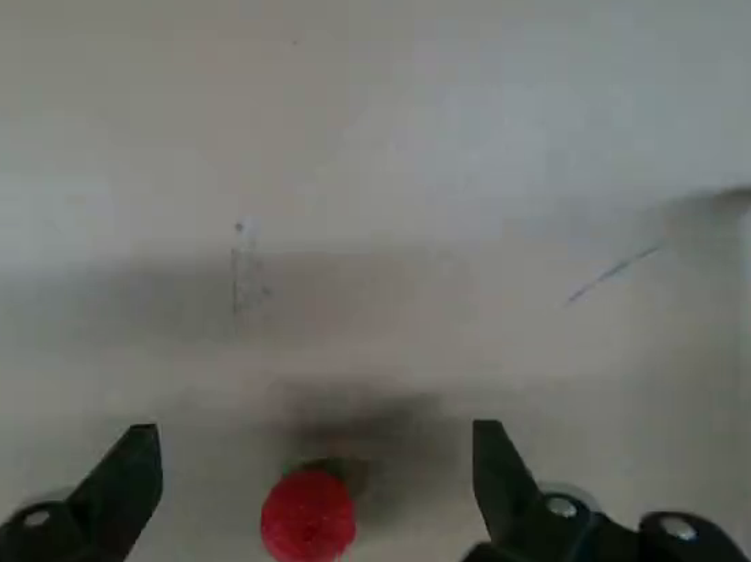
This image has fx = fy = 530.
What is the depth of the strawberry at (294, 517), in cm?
17.5
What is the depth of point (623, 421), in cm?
18.1
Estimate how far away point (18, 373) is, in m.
0.189
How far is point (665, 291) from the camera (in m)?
0.178
